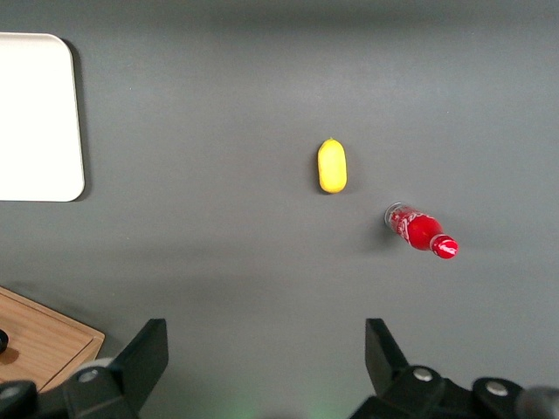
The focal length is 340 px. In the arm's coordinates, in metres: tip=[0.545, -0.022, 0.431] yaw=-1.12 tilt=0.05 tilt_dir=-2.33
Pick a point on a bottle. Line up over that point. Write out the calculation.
Bottle: at (414, 226)
Spot straight below the gripper: (274, 196)
Error right in the picture ≈ 0.194 m
Error up in the picture ≈ -0.029 m
Picture right, in the arm's axes = (cos(yaw), sin(yaw)) = (cos(-1.12), sin(-1.12)) = (0.436, -0.900)
Picture up, in the arm's axes = (-sin(yaw), cos(yaw)) = (0.900, 0.436)
Move = error right · picture right + error up · picture up = 0.194 · (0.436, -0.900) + (-0.029) · (0.900, 0.436) = (0.058, -0.187) m
Goal = tip + move = (0.545, -0.022) + (0.058, -0.187) = (0.603, -0.209) m
Distance to move = √(0.058² + (-0.187)²) = 0.196 m
Already lined up (within 0.02 m)? 0.196 ≥ 0.02, so no
